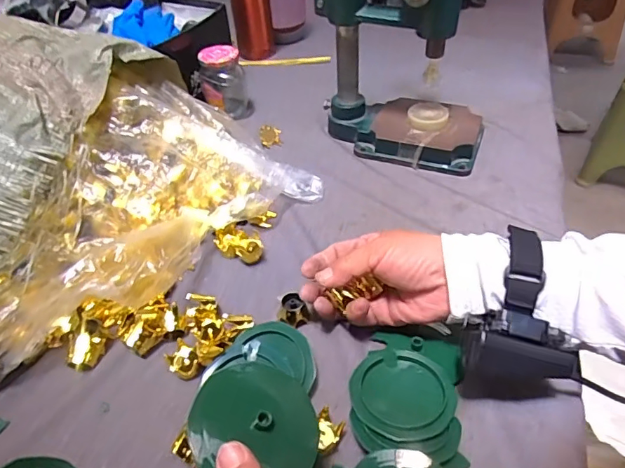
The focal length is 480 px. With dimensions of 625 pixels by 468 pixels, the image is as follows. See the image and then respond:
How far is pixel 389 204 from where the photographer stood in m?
0.554

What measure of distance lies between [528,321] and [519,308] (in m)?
0.013

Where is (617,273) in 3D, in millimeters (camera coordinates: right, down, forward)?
(205, 27, 323)

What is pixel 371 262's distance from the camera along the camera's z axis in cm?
37.3

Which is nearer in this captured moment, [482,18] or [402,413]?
[402,413]

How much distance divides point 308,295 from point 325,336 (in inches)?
1.82

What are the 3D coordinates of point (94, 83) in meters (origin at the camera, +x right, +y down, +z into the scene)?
(-0.243, -0.168, 0.534)

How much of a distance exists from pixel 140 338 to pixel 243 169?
0.750 ft

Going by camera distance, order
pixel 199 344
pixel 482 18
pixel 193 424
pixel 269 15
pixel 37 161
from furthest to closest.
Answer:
pixel 482 18
pixel 269 15
pixel 37 161
pixel 199 344
pixel 193 424

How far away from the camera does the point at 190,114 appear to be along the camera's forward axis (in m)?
0.599

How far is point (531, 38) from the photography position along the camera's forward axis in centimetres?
89.6

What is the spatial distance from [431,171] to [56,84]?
441mm

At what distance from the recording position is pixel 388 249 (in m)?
0.375

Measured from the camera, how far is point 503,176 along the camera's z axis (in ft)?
1.937

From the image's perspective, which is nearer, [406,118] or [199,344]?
[199,344]

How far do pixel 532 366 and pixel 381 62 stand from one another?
0.630 m

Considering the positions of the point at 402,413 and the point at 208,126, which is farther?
the point at 208,126

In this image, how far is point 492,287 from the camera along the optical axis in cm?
35.4

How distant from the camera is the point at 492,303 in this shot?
13.83 inches

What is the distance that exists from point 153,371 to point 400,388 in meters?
0.205

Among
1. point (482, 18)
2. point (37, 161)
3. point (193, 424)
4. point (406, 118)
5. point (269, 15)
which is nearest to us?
point (193, 424)

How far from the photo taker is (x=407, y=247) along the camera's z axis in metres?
0.373

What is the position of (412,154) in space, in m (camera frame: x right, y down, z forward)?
(0.126, -0.100, 0.604)
